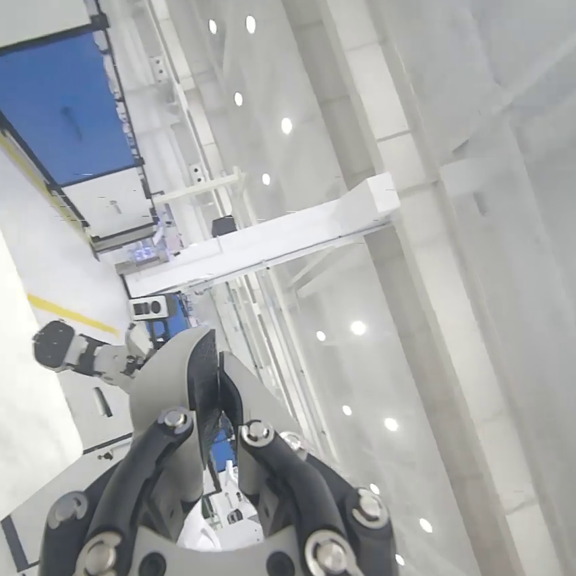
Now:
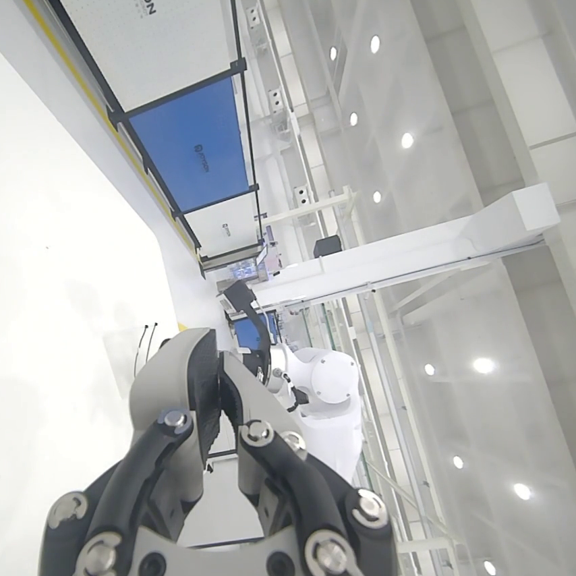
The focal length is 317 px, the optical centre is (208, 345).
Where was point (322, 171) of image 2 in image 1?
[214, 149]
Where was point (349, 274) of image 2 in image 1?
[245, 253]
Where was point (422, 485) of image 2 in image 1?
[320, 434]
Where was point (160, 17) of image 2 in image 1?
out of view
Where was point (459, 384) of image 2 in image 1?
[343, 345]
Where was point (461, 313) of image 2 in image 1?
[336, 283]
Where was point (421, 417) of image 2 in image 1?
[313, 377]
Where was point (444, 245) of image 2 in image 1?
[317, 223]
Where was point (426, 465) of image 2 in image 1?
[320, 417]
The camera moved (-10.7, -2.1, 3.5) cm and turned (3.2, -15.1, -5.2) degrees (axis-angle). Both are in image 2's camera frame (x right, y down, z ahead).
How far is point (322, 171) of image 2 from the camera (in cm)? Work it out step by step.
In image 1: (214, 149)
Lens distortion: small
With the camera's turn undone = (214, 149) rotated by (-3.2, 15.1, 5.2) degrees = (316, 169)
Disparity in x = 316 - 322 = -6 px, too small to triangulate
Depth by eye ≈ 444.2 cm
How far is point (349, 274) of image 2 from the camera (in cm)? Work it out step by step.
In image 1: (245, 253)
Lens distortion: small
With the camera's turn undone = (245, 253) rotated by (-3.2, 15.1, 5.2) degrees = (341, 274)
Disparity in x = 341 - 349 = -8 px, too small to triangulate
Depth by eye ≈ 276.4 cm
